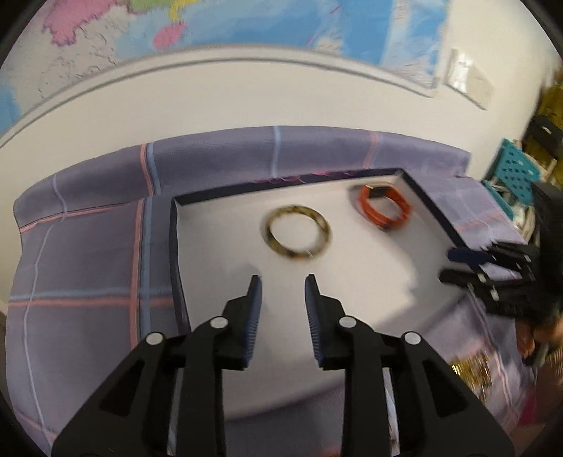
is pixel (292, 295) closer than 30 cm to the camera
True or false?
True
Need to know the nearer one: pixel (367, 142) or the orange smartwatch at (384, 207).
The orange smartwatch at (384, 207)
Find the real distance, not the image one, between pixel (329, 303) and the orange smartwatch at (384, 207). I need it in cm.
Roughly 20.2 cm
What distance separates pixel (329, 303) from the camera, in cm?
Roughly 9.3 cm
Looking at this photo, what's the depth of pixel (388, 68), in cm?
Roughly 22.9 cm
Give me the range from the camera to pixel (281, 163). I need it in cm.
Roughly 29.1 cm
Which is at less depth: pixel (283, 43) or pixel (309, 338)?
Pixel (309, 338)
